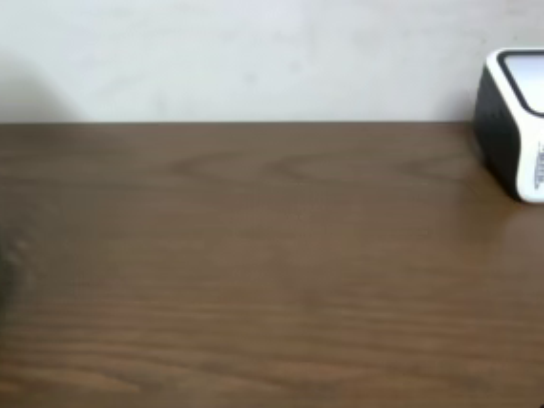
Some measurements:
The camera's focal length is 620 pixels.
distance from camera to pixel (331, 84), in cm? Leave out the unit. 60.0
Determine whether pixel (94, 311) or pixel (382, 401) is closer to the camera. pixel (382, 401)
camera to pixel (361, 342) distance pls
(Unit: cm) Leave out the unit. 35.4
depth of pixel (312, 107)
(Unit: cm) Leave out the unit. 60.9
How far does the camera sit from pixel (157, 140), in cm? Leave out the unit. 56.9
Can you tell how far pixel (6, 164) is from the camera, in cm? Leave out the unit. 52.0
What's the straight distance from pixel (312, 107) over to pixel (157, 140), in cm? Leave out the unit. 15.4
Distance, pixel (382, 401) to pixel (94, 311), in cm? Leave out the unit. 17.4
